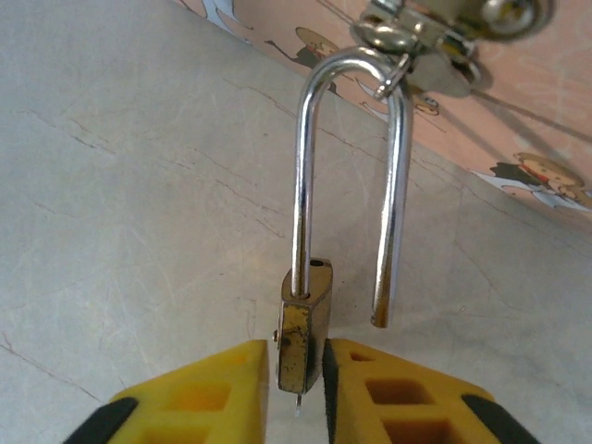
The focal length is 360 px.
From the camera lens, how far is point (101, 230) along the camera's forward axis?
0.415 ft

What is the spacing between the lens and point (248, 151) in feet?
0.40

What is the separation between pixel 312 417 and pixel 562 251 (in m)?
0.10

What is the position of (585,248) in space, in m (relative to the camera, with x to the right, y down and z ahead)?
(0.090, 0.008, 0.111)

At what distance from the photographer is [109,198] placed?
12.6cm

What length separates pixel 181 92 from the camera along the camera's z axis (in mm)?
122

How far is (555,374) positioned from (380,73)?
0.366ft

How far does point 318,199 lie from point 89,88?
0.291 ft

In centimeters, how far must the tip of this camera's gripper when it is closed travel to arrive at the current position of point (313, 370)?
0.5

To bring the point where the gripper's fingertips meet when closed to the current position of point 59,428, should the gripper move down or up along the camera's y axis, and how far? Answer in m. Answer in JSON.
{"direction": "down", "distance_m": 0.039}

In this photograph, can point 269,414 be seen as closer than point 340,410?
No

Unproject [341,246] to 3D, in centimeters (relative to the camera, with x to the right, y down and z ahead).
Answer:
(1.6, 0.8, 11.8)

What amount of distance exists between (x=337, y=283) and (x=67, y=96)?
0.372ft

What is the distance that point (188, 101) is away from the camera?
0.12 m

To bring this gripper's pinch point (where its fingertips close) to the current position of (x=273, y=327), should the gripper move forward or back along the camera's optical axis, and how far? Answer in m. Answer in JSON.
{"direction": "forward", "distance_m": 0.028}

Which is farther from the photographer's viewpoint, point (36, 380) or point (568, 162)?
point (36, 380)

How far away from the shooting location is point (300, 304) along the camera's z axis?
0.09 meters

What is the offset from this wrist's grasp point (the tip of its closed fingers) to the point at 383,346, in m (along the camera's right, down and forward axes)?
(0.028, 0.005, 0.025)

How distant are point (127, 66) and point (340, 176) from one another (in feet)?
0.27

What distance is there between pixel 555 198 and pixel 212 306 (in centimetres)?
10.5

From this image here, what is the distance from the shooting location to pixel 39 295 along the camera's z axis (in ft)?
0.42

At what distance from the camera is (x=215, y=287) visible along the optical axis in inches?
4.83

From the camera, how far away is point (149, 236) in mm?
125

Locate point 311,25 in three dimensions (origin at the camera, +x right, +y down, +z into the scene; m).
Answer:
(0.004, -0.042, 0.076)

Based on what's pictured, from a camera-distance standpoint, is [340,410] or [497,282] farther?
[497,282]
